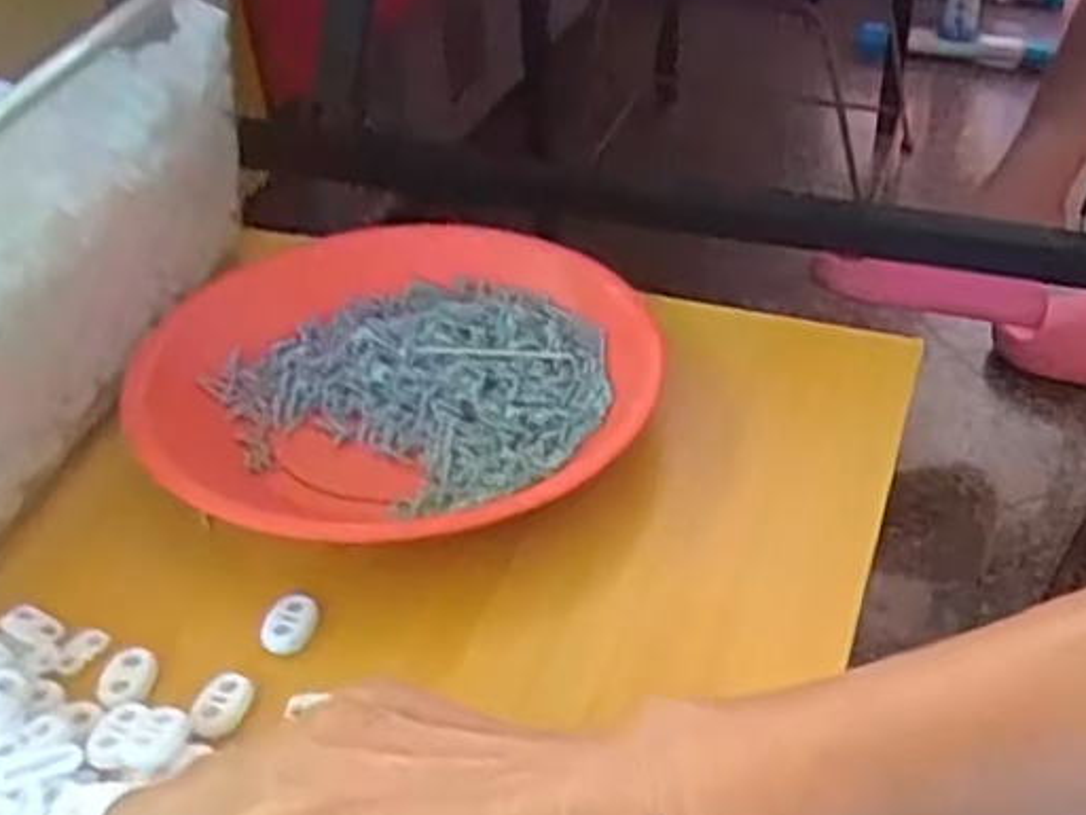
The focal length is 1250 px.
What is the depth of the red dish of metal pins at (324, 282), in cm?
49.0
